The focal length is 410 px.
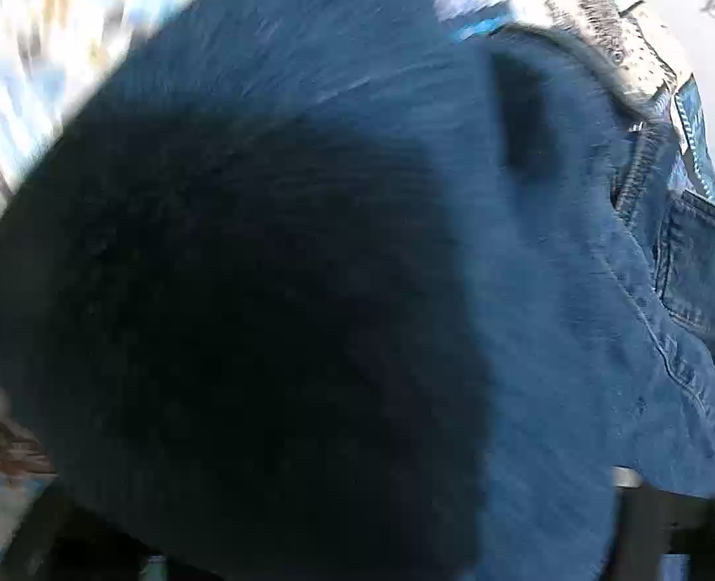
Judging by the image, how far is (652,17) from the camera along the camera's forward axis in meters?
0.373

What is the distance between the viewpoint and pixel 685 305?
7.50 inches

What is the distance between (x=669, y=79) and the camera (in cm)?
36.0

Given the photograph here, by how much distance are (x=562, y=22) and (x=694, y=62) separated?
112.0 centimetres

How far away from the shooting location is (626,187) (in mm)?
166

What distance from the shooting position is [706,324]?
0.618ft

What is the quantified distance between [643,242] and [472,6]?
156mm

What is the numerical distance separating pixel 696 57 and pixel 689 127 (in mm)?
846

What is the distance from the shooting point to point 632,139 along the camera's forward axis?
0.164 meters

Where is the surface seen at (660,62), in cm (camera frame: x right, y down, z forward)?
(39.3, -31.4, 36.0)

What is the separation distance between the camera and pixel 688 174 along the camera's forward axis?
0.401m

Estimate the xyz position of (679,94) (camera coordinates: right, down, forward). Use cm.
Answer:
(43.4, -27.9, 37.7)

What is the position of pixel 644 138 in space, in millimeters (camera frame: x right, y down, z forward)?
(149, -83, 163)

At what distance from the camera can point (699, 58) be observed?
755mm

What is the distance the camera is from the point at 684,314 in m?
0.191
